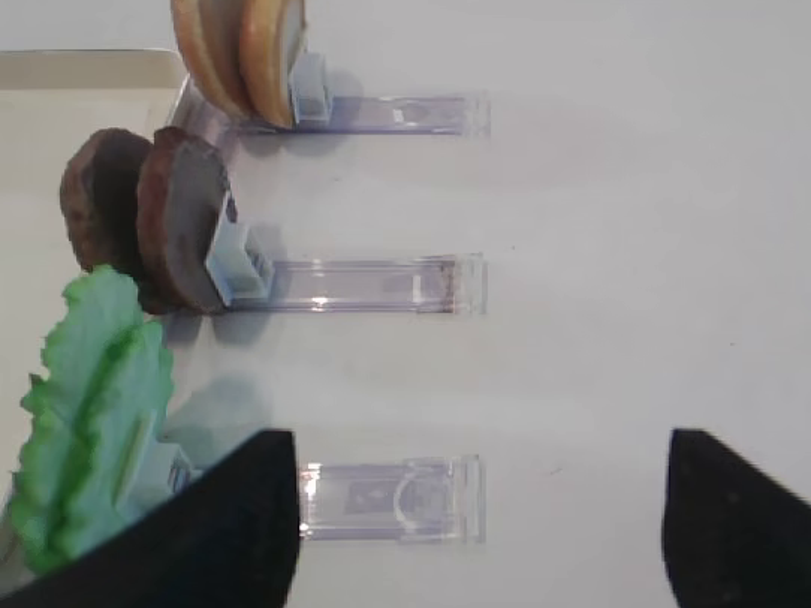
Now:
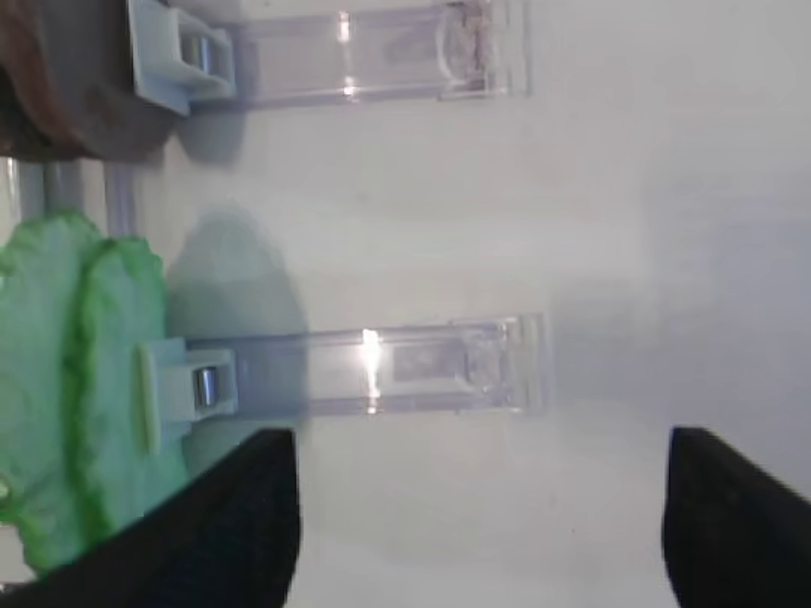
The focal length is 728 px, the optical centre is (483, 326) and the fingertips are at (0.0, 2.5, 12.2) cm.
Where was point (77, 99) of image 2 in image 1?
[173, 234]
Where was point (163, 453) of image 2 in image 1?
[126, 509]
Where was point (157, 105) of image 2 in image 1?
[213, 283]
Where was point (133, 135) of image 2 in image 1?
[195, 286]
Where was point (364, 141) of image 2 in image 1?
[356, 335]
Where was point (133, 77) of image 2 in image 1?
[207, 252]
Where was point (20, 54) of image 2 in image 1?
[153, 193]
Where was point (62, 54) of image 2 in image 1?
[176, 205]
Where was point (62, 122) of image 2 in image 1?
[160, 240]
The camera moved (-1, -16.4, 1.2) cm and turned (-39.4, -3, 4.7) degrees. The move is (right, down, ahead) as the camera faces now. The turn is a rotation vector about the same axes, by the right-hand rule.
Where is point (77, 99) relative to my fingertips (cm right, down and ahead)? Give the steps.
Match in image 1: (173, 234)
Lens distortion: small
Without the rotation = (173, 234) rotated by (39.4, 3, -4.7) degrees = (66, -386)
Parallax in y = -386 - 99 = -485 px
Pixels from centre = -386 - 326 = -712 px
Depth = (focal length * move down - pixels from centre * move ahead) / parallax = (728 * (-16.4) - (-712) * 1.2) / (-485) = (-11939.2 - (-854.4)) / (-485) = -11084.8 / (-485) = 22.9 cm
Right of the camera ~ -12.6 cm
Down from the camera ~ -7.1 cm
From the fingertips = (right, down, depth) - fingertips = (-12.6, -7.1, 22.9) - (0.0, 2.5, 12.2) = (-12.6, -9.6, 10.7) cm
Between the fingers? no
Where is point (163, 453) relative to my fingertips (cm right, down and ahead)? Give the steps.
Match in image 1: (126, 509)
Lens distortion: small
Without the rotation = (126, 509) rotated by (39.4, 3, -4.7) degrees = (149, 15)
Parallax in y = 15 - 453 = -438 px
Pixels from centre = 15 - 326 = -311 px
Depth = (focal length * move down - pixels from centre * move ahead) / parallax = (728 * (-16.4) - (-311) * 1.2) / (-438) = (-11939.2 - (-373.2)) / (-438) = -11566 / (-438) = 26.4 cm
Right of the camera ~ -11.4 cm
Down from the camera ~ 4.5 cm
From the fingertips = (right, down, depth) - fingertips = (-11.4, 4.5, 26.4) - (0.0, 2.5, 12.2) = (-11.4, 2.0, 14.2) cm
Between the fingers? no
